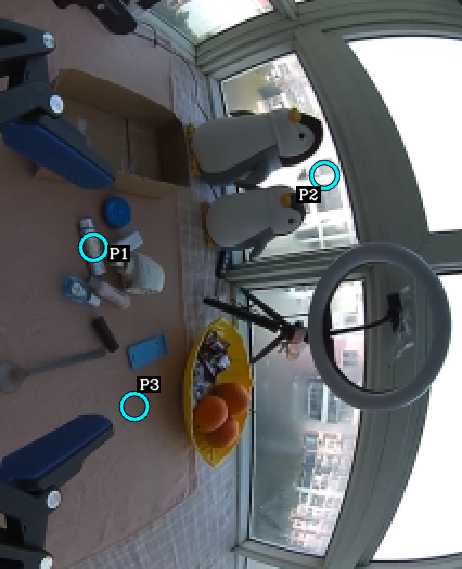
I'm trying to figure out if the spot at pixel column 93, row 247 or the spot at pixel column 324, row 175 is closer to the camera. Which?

The spot at pixel column 93, row 247

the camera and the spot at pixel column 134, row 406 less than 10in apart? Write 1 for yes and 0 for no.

0

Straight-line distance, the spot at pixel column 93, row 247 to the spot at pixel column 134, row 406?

9.8in

